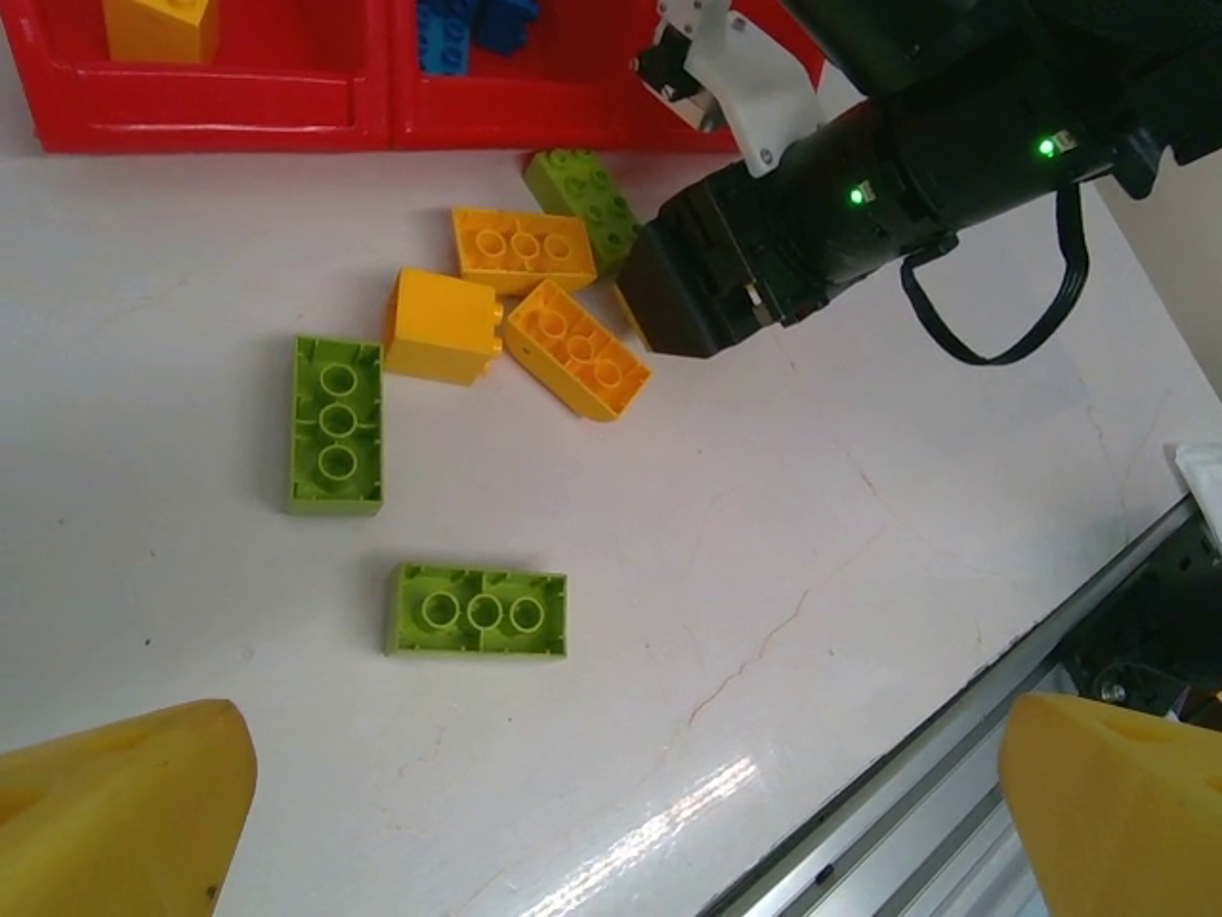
### Slicing the image top to bottom at a point between the green lego seen at 569,182 and the green brick seen at 337,373, would the green brick seen at 337,373 be in the right or left half?
[1] left
[2] right
[1] left

### From the camera's view, does putting your hand on the right side of the green brick seen at 337,373 and pushing move the green brick seen at 337,373 toward the green lego seen at 569,182?
[1] yes
[2] no
[2] no

